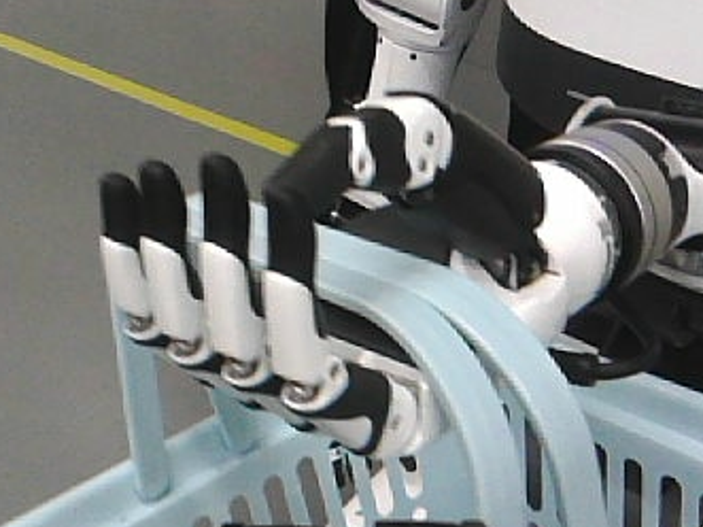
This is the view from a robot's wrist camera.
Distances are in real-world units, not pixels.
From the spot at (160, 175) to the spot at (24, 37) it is 255.1 cm.
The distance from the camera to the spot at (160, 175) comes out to 27.4 cm.
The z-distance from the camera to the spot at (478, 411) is 28.1 cm.
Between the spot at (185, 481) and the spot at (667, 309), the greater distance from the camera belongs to the spot at (667, 309).
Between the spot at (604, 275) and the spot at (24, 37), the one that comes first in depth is the spot at (604, 275).
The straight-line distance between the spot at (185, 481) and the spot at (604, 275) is 16.8 cm.
